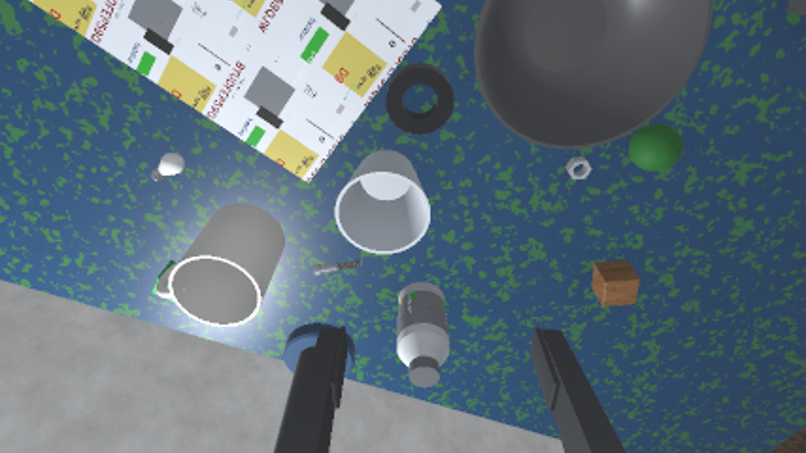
Q: need to line the fingers up with the bowl @ column 593, row 27, which way, left or right?
A: right
Q: how far is the roll of tape @ column 435, row 112 away from the gripper tips
Give it in centimeters. Number only.
A: 29.7
Q: Is the target, the mug @ column 219, row 282, left or right of where the fingers are?
A: left
Q: Is the ball @ column 655, row 148 beyond where the jaws end up after a 20 centimetres advance along their pointing direction? Return a boolean.
A: True
Q: how much further forward from fingertips to the bottle @ column 421, row 333
Give it in centimeters. Number only.
A: 23.9
Q: how far sideways is the cup @ column 384, row 204 from the tool tip
Give it in centimeters.
A: 2.8 to the left
